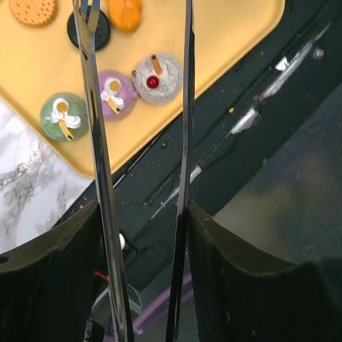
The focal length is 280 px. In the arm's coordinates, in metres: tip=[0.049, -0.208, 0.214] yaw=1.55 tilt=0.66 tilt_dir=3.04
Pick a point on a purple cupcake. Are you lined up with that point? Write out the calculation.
Purple cupcake: at (114, 96)
Going straight down, the gripper lands at: (141, 149)
Error right in the image ≈ -0.026 m
Error up in the image ≈ 0.063 m
Image right, in the arm's axes = (cos(yaw), sin(yaw)) = (cos(1.55), sin(1.55)) = (0.021, 1.000)
Image up, in the arm's axes = (-sin(yaw), cos(yaw)) = (-1.000, 0.021)
Move = error right × image right + error up × image up = -0.026 × (0.021, 1.000) + 0.063 × (-1.000, 0.021) = (-0.064, -0.025) m
New position = tip + move = (0.049, -0.208) + (-0.064, -0.025) = (-0.015, -0.233) m
Distance to move = √((-0.064)² + (-0.025)²) = 0.069 m
Lined up (within 0.02 m)? 0.069 ≥ 0.02, so no
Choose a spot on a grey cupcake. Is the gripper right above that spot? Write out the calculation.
Grey cupcake: at (156, 77)
Going straight down, the gripper lands at: (141, 149)
Error right in the image ≈ 0.017 m
Error up in the image ≈ 0.081 m
Image right, in the arm's axes = (cos(yaw), sin(yaw)) = (cos(1.55), sin(1.55)) = (0.021, 1.000)
Image up, in the arm's axes = (-sin(yaw), cos(yaw)) = (-1.000, 0.021)
Move = error right × image right + error up × image up = 0.017 × (0.021, 1.000) + 0.081 × (-1.000, 0.021) = (-0.081, 0.019) m
New position = tip + move = (0.049, -0.208) + (-0.081, 0.019) = (-0.032, -0.189) m
Distance to move = √((-0.081)² + 0.019²) = 0.083 m
Lined up (within 0.02 m)? 0.083 ≥ 0.02, so no
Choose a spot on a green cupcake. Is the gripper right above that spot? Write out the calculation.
Green cupcake: at (64, 116)
Going straight down, the gripper lands at: (141, 149)
Error right in the image ≈ -0.081 m
Error up in the image ≈ 0.042 m
Image right, in the arm's axes = (cos(yaw), sin(yaw)) = (cos(1.55), sin(1.55)) = (0.021, 1.000)
Image up, in the arm's axes = (-sin(yaw), cos(yaw)) = (-1.000, 0.021)
Move = error right × image right + error up × image up = -0.081 × (0.021, 1.000) + 0.042 × (-1.000, 0.021) = (-0.044, -0.080) m
New position = tip + move = (0.049, -0.208) + (-0.044, -0.080) = (0.005, -0.288) m
Distance to move = √((-0.044)² + (-0.080)²) = 0.091 m
Lined up (within 0.02 m)? 0.091 ≥ 0.02, so no
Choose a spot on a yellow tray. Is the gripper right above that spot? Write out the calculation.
Yellow tray: at (16, 67)
Going straight down, the gripper lands at: (141, 149)
Error right in the image ≈ -0.138 m
Error up in the image ≈ 0.096 m
Image right, in the arm's axes = (cos(yaw), sin(yaw)) = (cos(1.55), sin(1.55)) = (0.021, 1.000)
Image up, in the arm's axes = (-sin(yaw), cos(yaw)) = (-1.000, 0.021)
Move = error right × image right + error up × image up = -0.138 × (0.021, 1.000) + 0.096 × (-1.000, 0.021) = (-0.099, -0.136) m
New position = tip + move = (0.049, -0.208) + (-0.099, -0.136) = (-0.050, -0.344) m
Distance to move = √((-0.099)² + (-0.136)²) = 0.168 m
Lined up (within 0.02 m)? 0.168 ≥ 0.02, so no
